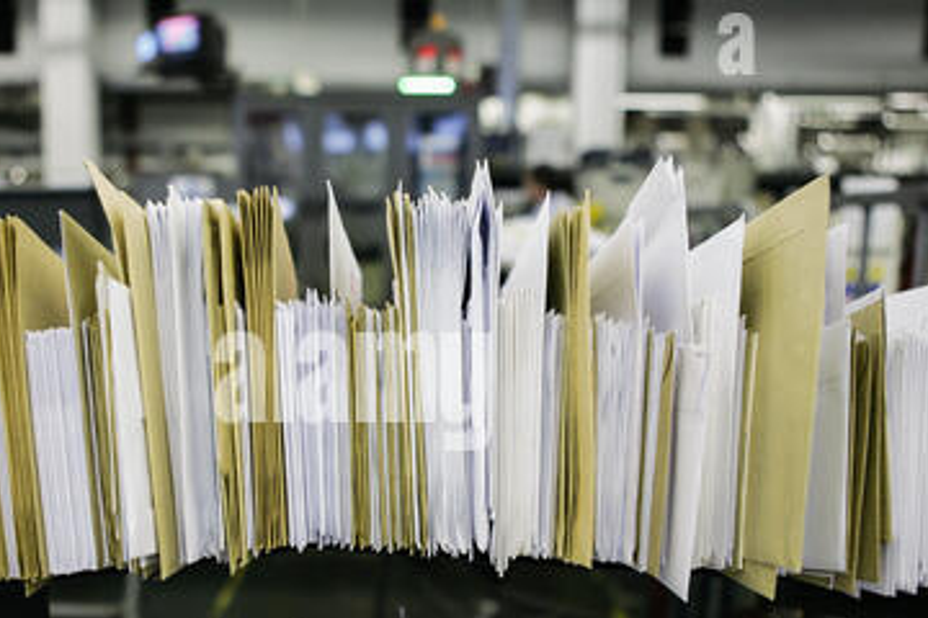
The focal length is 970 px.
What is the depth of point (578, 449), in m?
0.555
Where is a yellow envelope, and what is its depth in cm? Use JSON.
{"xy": [145, 354], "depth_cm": 55.9}
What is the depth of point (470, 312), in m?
0.550
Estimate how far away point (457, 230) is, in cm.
54.8
